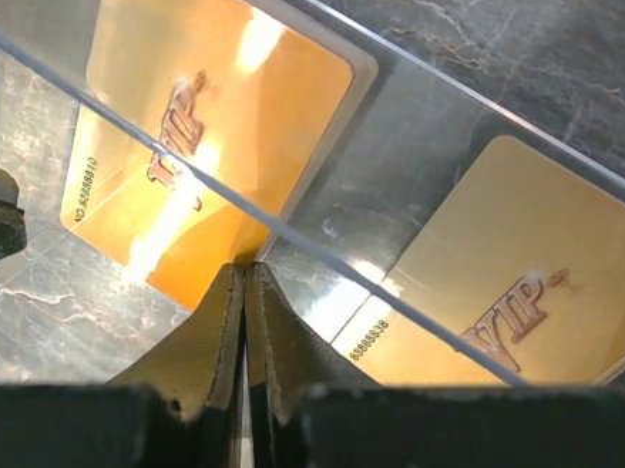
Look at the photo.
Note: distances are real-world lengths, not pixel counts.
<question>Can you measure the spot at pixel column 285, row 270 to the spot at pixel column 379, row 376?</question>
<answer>1.5 inches</answer>
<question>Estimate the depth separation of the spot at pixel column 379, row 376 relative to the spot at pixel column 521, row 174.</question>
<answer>1.6 inches</answer>
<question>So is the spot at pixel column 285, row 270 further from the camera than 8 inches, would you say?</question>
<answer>no</answer>
